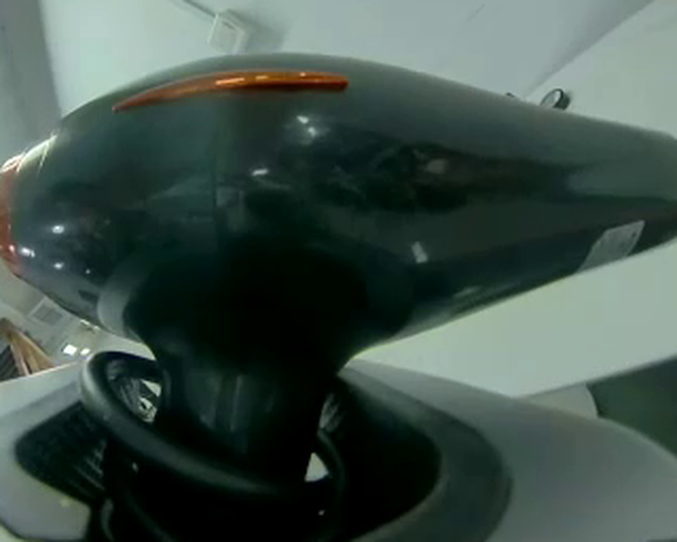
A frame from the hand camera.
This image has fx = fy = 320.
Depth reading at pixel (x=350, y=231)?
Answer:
7.0 cm
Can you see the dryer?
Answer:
yep
